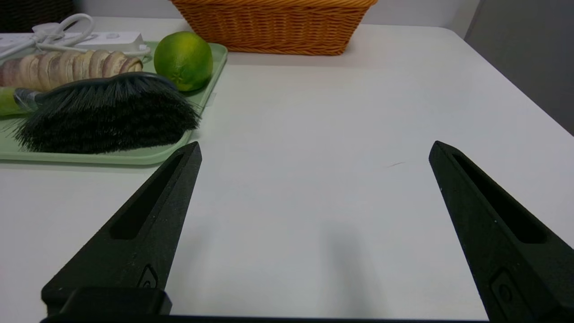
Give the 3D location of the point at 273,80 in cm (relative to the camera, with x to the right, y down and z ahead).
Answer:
(-2.0, -10.5, 36.8)

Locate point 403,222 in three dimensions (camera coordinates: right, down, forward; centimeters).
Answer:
(8.4, 4.4, 21.5)

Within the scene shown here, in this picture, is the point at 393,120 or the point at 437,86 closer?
the point at 393,120

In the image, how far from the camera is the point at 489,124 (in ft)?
1.016

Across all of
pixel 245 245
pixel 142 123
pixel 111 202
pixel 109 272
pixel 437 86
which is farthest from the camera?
pixel 437 86

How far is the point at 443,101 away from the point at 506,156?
0.099 m

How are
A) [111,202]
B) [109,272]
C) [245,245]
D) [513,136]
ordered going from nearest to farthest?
[109,272], [245,245], [111,202], [513,136]

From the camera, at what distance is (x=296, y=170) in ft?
0.831

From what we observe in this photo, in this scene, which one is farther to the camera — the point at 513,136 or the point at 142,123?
the point at 513,136

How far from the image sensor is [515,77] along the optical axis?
0.743m

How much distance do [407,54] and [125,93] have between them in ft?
1.269

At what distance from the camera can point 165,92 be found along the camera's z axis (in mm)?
261

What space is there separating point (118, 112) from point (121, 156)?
3.8 cm

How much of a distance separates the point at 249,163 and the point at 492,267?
20.4 centimetres

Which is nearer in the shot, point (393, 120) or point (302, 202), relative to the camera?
point (302, 202)

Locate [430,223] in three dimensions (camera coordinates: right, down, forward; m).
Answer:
(0.104, 0.045, 0.215)

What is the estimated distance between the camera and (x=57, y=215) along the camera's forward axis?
0.215 meters

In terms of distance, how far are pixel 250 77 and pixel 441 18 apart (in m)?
0.431

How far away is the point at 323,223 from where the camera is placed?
0.214m

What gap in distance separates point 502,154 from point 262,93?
256 mm

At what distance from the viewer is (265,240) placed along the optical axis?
0.203m

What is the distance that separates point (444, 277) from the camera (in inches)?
7.32

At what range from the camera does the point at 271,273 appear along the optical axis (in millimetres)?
186
